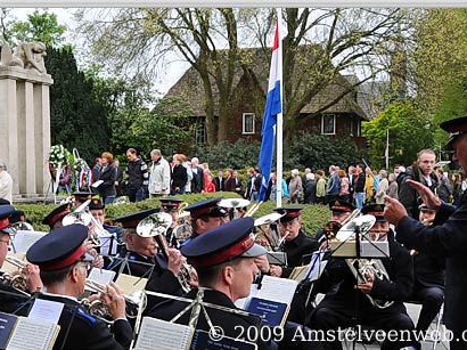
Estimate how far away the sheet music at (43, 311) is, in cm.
379.1
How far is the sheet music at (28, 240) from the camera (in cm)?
672.3
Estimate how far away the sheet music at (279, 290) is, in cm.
497.3
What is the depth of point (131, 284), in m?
5.791
